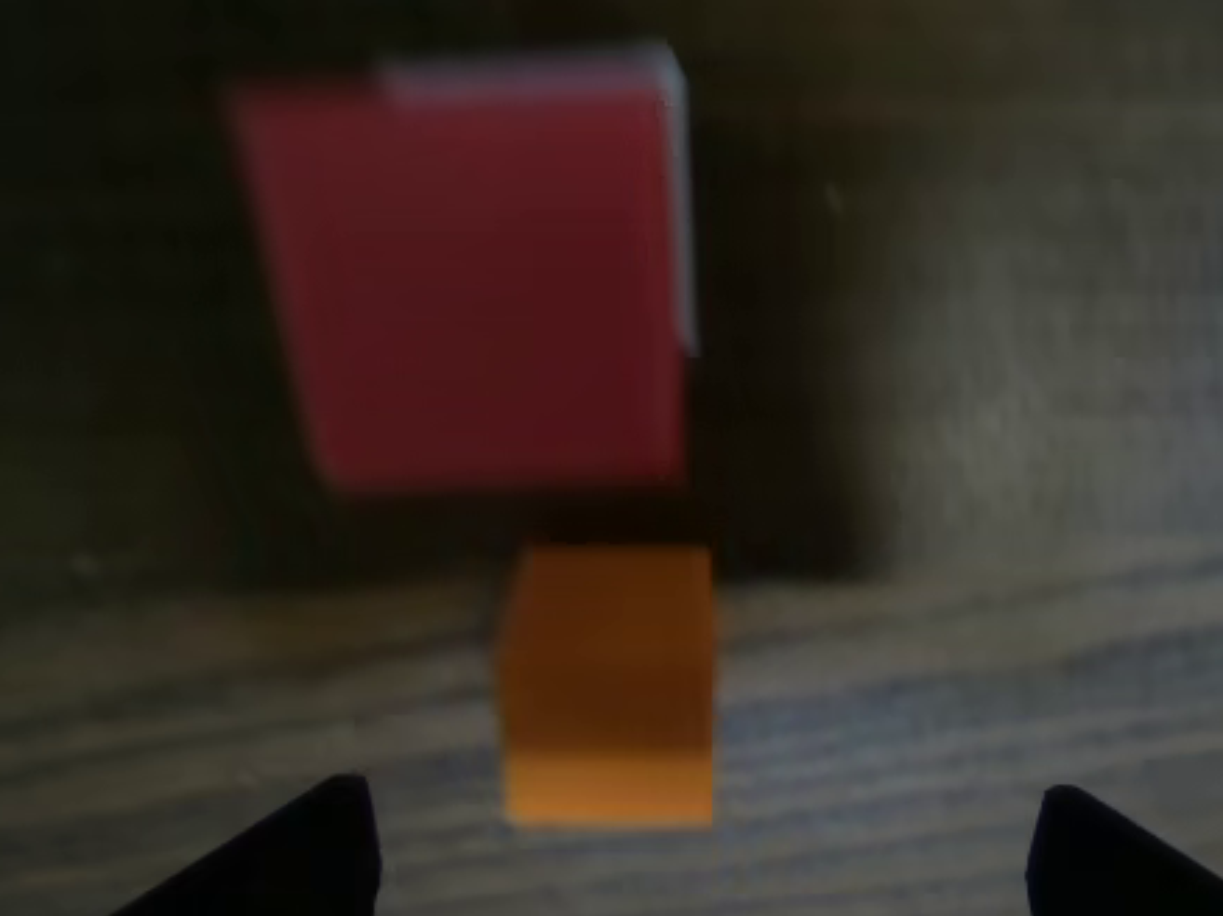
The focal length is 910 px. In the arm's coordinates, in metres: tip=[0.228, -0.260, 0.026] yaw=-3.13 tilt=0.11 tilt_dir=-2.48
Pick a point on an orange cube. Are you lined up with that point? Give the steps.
Orange cube: at (610, 632)
Going straight down, the gripper lands at: (692, 774)
Gap right in the picture ≈ -0.010 m
Gap up in the picture ≈ 0.015 m
Picture right, in the arm's axes = (cos(yaw), sin(yaw)) = (cos(-3.13), sin(-3.13)) = (-1.000, -0.012)
Picture up, in the arm's axes = (-sin(yaw), cos(yaw)) = (0.012, -1.000)
Move = gap right × picture right + gap up × picture up = -0.010 × (-1.000, -0.012) + 0.015 × (0.012, -1.000) = (0.010, -0.015) m
Goal = tip + move = (0.228, -0.260) + (0.010, -0.015) = (0.238, -0.275) m
Length of the move = √(0.010² + (-0.015)²) = 0.018 m
Lined up (within 0.02 m)? 0.018 < 0.02, so yes
